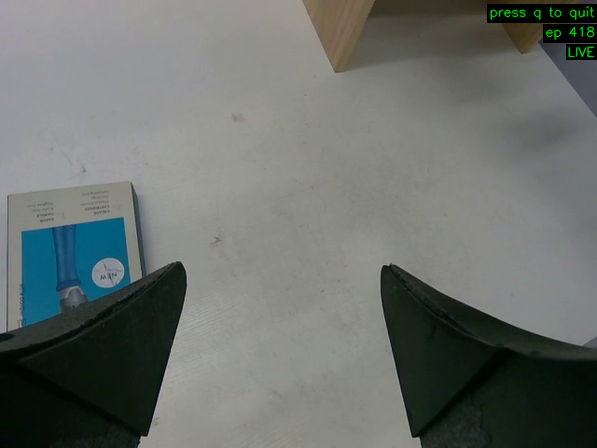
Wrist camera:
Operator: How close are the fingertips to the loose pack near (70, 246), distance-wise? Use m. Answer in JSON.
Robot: {"result_m": 0.284}
